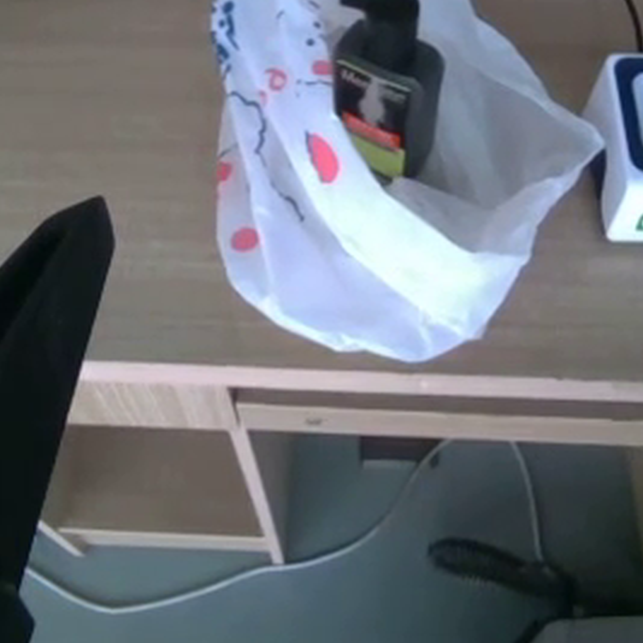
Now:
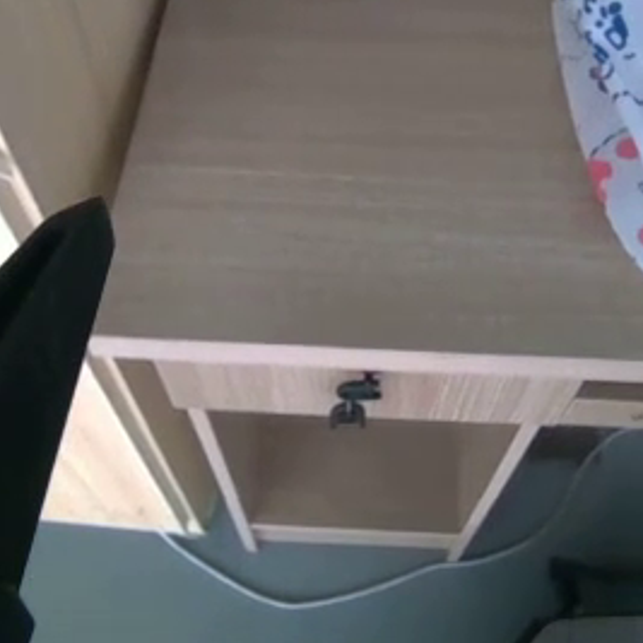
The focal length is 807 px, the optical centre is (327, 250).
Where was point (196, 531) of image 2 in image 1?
hidden
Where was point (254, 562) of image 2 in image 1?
[76, 566]
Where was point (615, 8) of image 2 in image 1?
[228, 7]
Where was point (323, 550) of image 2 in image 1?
[150, 553]
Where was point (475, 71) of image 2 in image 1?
[156, 73]
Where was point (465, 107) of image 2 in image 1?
[135, 109]
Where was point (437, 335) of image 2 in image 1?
hidden
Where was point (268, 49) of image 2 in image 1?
out of view
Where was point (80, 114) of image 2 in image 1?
out of view
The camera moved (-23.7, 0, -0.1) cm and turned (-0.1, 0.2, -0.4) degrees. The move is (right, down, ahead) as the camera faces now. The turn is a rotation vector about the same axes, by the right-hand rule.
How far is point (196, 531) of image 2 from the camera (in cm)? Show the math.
In image 1: hidden, so can't triangulate
Depth by eye ≈ 105.1 cm
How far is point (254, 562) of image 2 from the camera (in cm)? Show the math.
In image 1: (76, 566)
Lens distortion: small
Without the rotation = (76, 566) rotated by (0.1, -0.2, 0.4) degrees = (71, 563)
Parallax in x = 71 - 254 = -183 px
Pixels from centre = 71 - 327 = -256 px
Depth = (focal length · move right - pixels from centre · move ahead) / parallax = (807 · (-23.7) - (-256) · (-0.1)) / (-183) = (-19125.9 - 25.6) / (-183) = -19151.5 / (-183) = 104.7 cm
